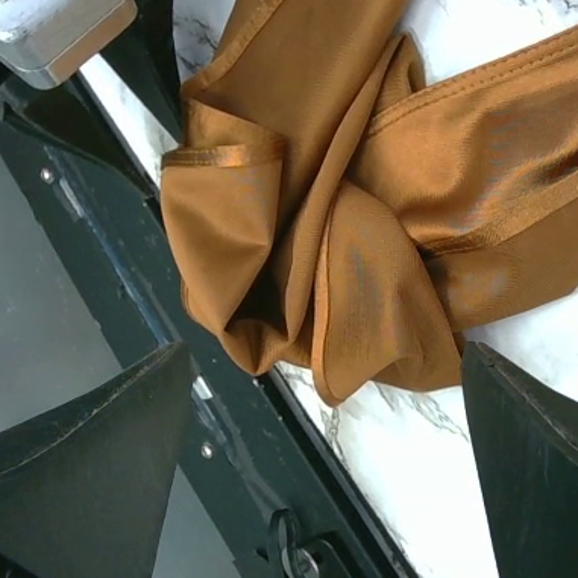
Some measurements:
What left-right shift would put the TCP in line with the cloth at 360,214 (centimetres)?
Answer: right by 1.1 centimetres
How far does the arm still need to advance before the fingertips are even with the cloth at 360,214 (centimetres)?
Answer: about 9.0 centimetres
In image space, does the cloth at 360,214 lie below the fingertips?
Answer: no
